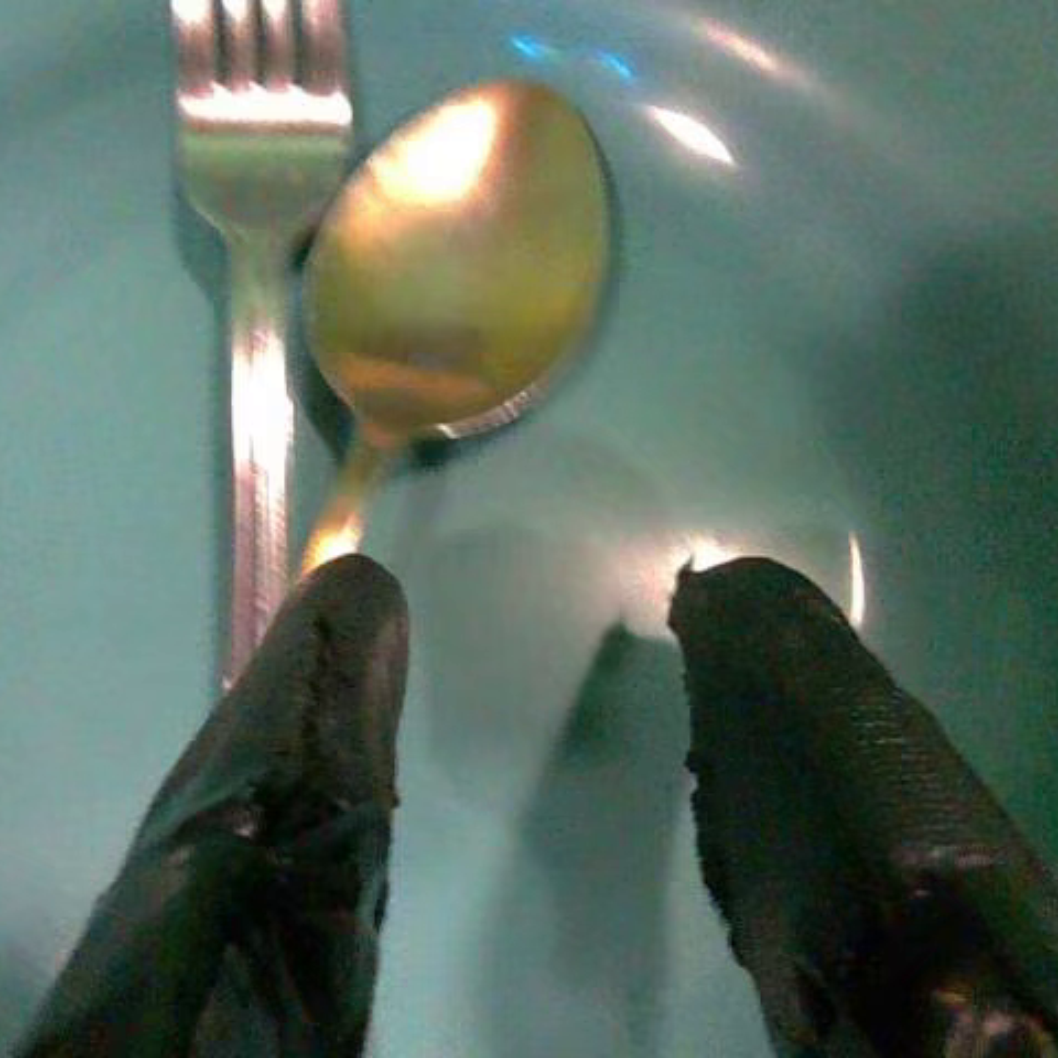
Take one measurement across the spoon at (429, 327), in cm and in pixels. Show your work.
Real span ≈ 3.7 cm
Opposite edges: (306, 324), (584, 331)
Apparent span = sqrt((584 - 306)^2 + (331 - 324)^2) = 278 px
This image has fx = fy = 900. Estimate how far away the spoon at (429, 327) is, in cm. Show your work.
Distance = focal length * real span / apparent span = 900 * 3.7 / 278 = 12.0 cm
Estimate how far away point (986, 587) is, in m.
0.112
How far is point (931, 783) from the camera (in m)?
0.064
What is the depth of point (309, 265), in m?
0.118
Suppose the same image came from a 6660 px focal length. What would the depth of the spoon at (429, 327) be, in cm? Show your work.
Distance = focal length * real span / apparent span = 6660 * 3.7 / 278 = 88.6 cm
